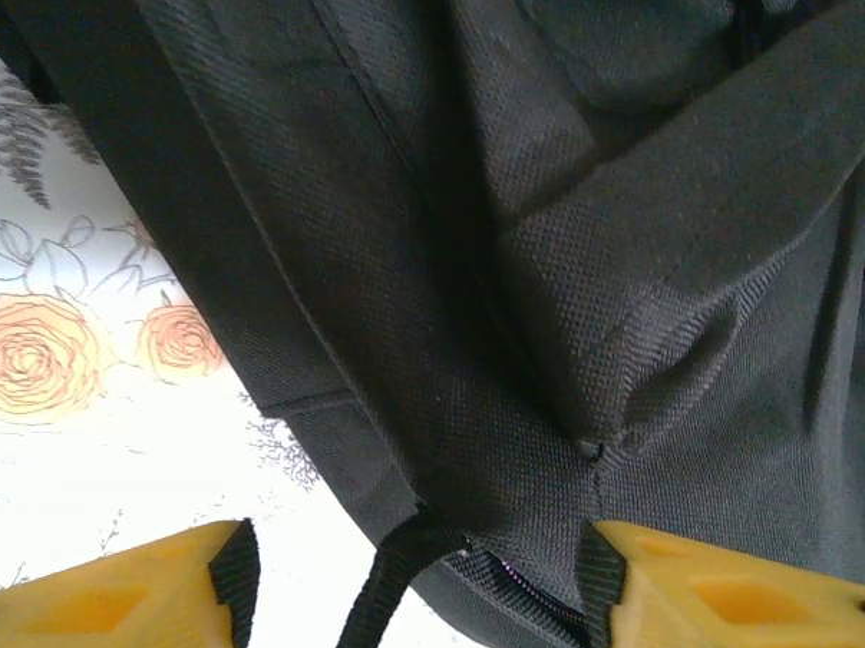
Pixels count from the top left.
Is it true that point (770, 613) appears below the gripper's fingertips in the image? yes
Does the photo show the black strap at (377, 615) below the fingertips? yes
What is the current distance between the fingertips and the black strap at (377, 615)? 1.3 cm
